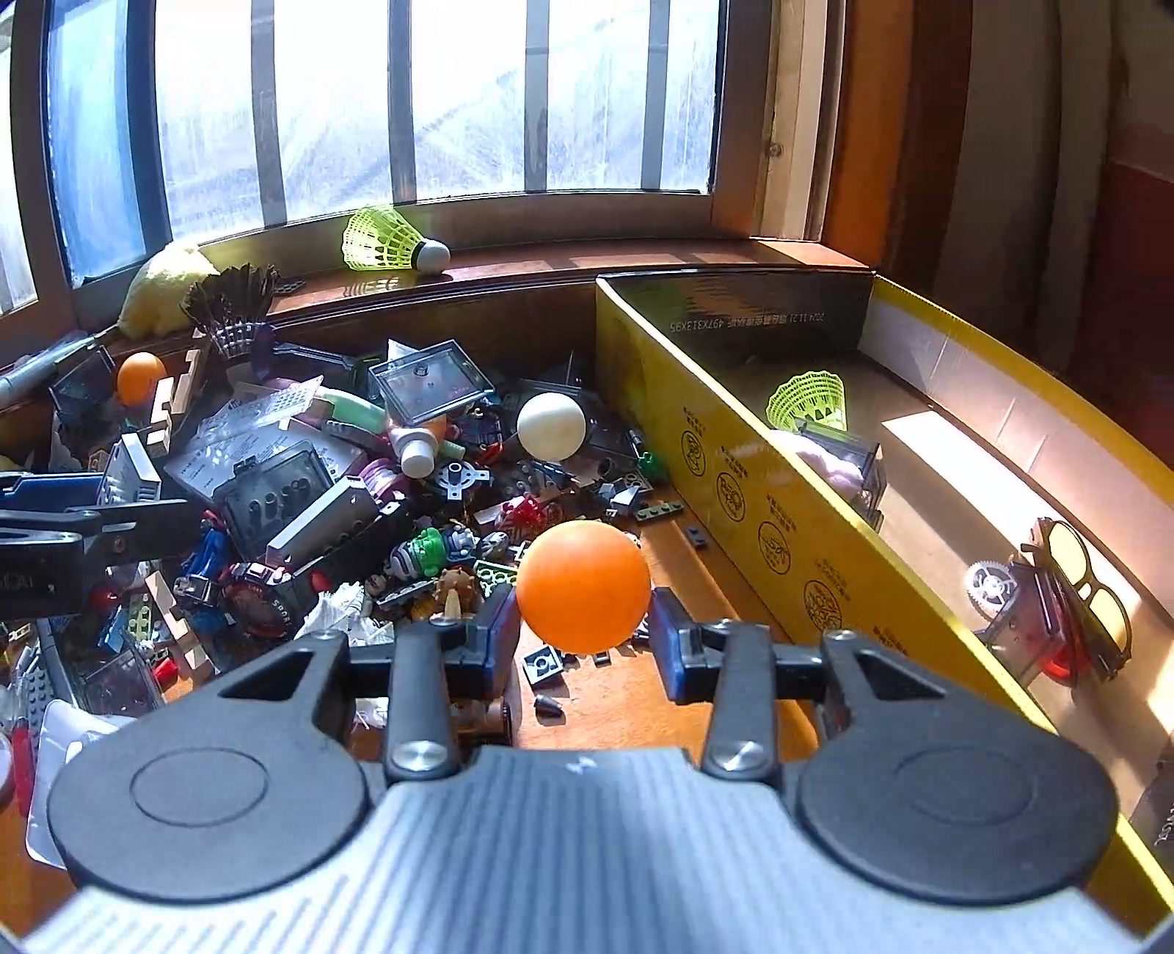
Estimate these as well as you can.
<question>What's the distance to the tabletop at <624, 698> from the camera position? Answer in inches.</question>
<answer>Approx. 9.0 inches</answer>
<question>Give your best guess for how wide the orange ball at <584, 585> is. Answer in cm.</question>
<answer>Approx. 3.5 centimetres</answer>
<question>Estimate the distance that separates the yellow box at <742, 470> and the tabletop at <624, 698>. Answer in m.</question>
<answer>Approx. 0.121 metres</answer>
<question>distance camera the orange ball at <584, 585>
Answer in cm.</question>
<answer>Approx. 13.3 centimetres</answer>
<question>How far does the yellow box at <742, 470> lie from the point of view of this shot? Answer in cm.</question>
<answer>Approx. 25.9 centimetres</answer>
